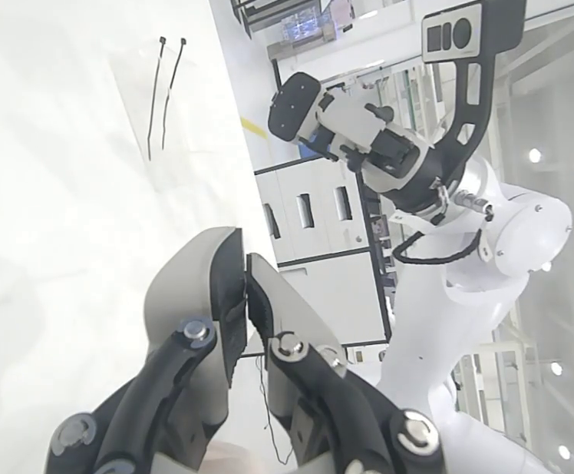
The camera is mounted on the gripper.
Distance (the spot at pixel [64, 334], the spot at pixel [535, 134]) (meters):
5.31
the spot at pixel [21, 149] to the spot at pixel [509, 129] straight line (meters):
5.59
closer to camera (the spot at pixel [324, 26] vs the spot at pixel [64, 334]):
spot at pixel [64, 334]
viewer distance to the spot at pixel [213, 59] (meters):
0.57
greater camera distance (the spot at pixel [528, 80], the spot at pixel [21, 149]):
spot at pixel [528, 80]
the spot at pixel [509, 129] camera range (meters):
4.77
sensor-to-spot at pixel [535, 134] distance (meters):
4.41
